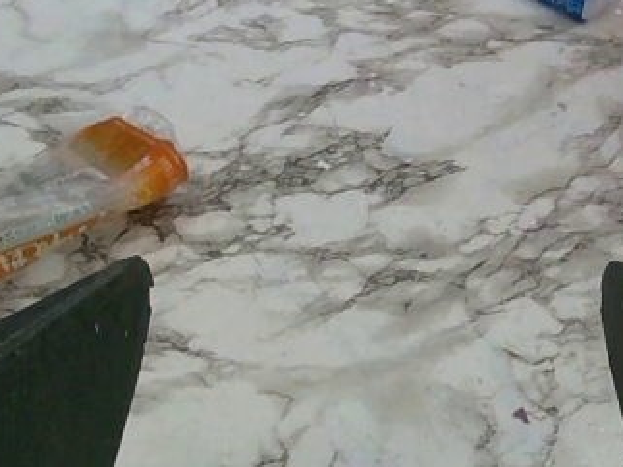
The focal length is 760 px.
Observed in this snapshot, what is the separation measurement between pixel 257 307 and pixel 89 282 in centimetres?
28.7

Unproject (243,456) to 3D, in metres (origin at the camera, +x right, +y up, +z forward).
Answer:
(-0.031, -0.105, 0.372)

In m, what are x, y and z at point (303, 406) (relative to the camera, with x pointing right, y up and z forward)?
(-0.003, -0.086, 0.387)

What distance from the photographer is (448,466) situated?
0.371m

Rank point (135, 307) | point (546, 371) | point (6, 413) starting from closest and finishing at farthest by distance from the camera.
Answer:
point (6, 413) < point (135, 307) < point (546, 371)

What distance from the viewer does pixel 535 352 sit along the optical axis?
0.409 m

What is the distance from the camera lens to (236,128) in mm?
501

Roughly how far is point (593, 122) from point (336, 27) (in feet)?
0.670

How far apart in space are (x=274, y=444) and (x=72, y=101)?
10.56 inches

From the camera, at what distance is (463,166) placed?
489 millimetres

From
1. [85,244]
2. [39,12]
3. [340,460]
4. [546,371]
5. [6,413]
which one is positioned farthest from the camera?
[39,12]

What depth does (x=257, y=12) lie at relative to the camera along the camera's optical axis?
0.575 meters

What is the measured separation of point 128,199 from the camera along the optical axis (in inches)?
16.10

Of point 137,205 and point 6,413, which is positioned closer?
point 6,413

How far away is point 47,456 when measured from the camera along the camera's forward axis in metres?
0.114

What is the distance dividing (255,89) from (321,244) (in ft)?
0.449

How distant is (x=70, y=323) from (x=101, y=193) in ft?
0.964

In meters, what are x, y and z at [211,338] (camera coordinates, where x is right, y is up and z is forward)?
(-0.051, -0.054, 0.408)

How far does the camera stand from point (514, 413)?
0.387 meters

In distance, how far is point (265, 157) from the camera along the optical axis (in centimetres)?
48.6

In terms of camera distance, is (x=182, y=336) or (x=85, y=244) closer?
(x=182, y=336)

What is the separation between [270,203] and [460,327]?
0.135m

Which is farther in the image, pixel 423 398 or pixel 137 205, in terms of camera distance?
pixel 137 205
